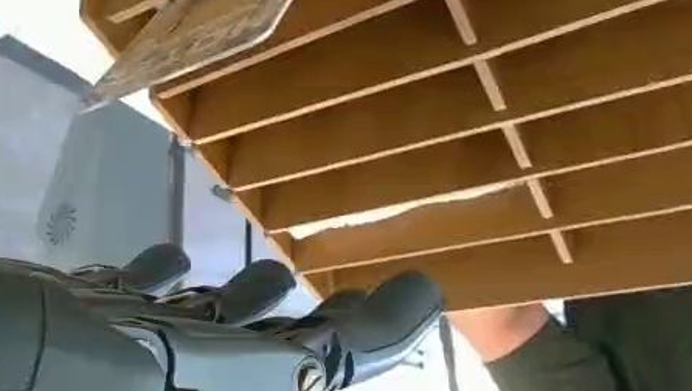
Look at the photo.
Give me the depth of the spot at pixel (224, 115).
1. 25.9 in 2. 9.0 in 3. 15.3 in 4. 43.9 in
2
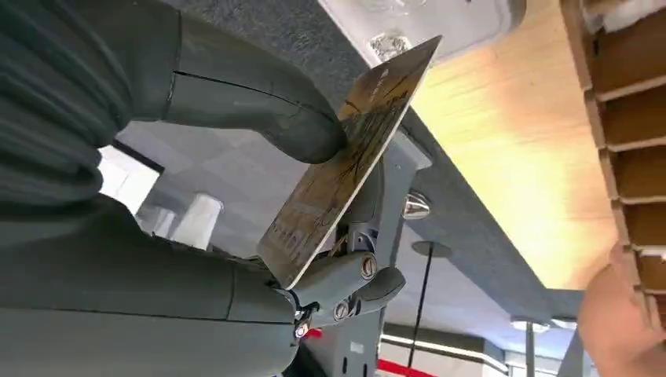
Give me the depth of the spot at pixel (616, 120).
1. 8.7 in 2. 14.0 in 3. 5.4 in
3
